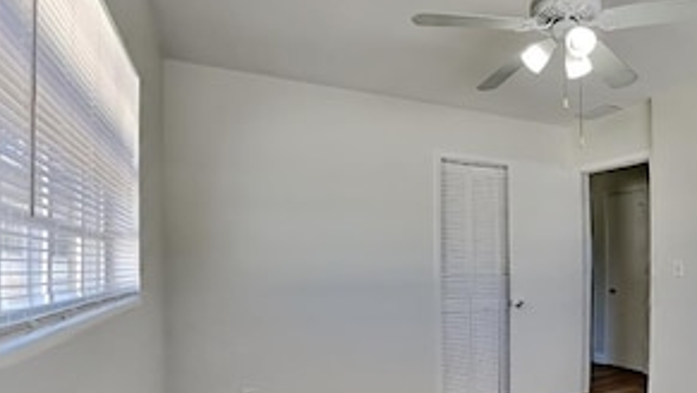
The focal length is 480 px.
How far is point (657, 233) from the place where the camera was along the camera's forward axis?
2940mm

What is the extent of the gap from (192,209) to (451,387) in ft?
6.91

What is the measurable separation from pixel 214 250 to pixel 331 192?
79 centimetres

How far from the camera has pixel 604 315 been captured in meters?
4.74

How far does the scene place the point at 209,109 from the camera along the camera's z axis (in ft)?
10.4

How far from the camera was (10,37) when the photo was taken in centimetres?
104

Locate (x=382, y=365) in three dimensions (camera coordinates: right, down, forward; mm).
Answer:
(271, 1180, 3196)

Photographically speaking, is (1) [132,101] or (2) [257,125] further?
(2) [257,125]

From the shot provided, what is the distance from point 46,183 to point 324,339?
2225 mm

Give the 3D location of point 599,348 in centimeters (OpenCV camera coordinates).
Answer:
(285, 171, 469)

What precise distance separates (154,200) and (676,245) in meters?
3.14

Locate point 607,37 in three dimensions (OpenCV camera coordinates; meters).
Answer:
(1.37, -0.82, 2.39)

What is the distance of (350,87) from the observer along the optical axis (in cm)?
335

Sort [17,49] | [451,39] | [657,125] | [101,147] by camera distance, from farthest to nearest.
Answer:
[657,125], [451,39], [101,147], [17,49]

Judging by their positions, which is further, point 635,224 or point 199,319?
point 635,224

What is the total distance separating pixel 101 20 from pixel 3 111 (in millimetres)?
817

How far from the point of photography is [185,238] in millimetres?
3053

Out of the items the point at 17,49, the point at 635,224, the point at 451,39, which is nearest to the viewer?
the point at 17,49

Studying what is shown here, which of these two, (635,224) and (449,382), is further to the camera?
(635,224)

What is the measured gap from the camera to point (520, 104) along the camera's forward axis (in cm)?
340

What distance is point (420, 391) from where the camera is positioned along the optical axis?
10.6 feet

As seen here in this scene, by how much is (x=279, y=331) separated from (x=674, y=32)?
109 inches

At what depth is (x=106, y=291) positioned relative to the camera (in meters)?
1.69
